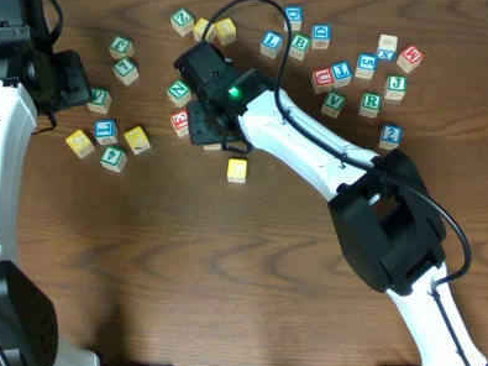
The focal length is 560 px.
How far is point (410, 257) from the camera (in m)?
0.563
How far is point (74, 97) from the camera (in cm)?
71.1
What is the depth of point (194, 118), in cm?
84.5
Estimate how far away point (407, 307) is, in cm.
59.7
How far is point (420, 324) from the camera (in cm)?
61.4
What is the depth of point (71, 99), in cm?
71.0
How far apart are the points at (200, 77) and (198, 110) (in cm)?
12.0
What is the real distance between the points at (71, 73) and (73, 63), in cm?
1.3
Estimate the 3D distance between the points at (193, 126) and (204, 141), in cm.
2.8
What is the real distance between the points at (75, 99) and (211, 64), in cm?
17.7
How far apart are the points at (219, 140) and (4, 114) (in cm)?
39.7
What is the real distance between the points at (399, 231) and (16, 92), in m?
0.388
